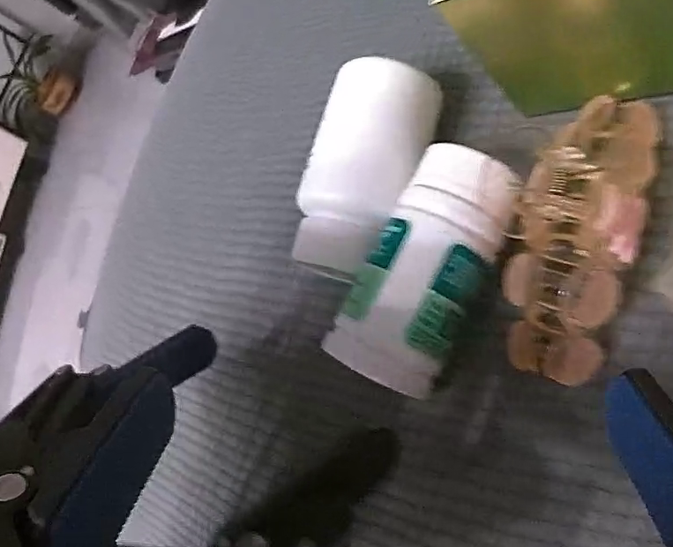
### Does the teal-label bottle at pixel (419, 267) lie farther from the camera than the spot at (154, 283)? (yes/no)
no

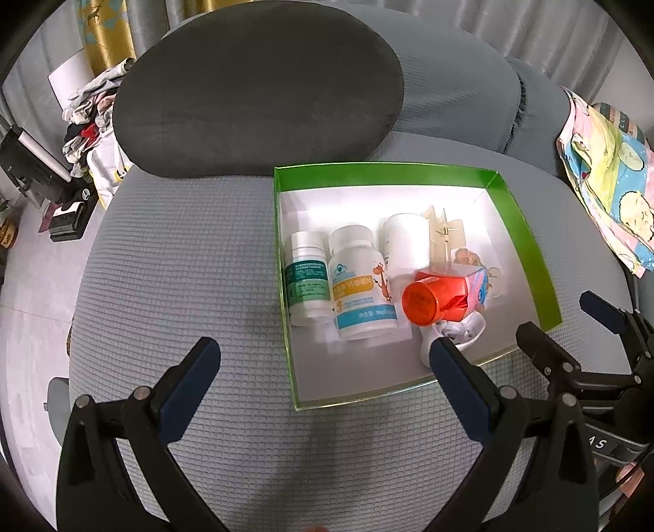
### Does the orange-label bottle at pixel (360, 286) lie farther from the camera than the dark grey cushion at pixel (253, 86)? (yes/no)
no

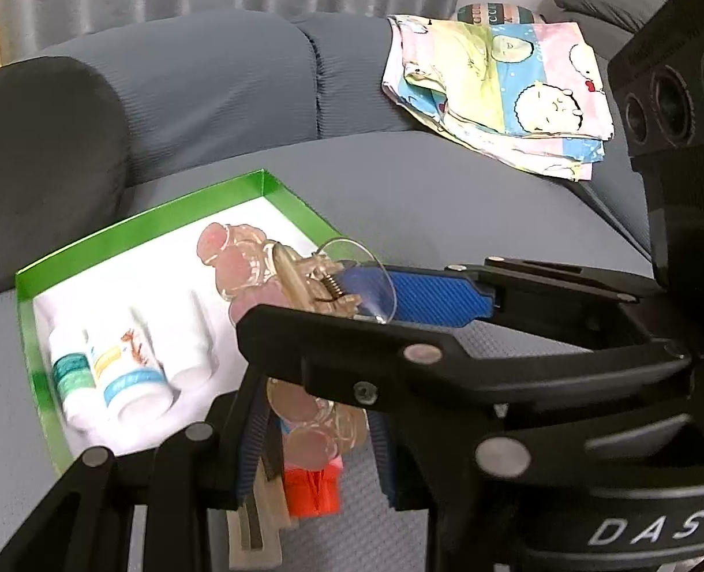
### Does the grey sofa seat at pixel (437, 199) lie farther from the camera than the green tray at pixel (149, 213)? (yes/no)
yes

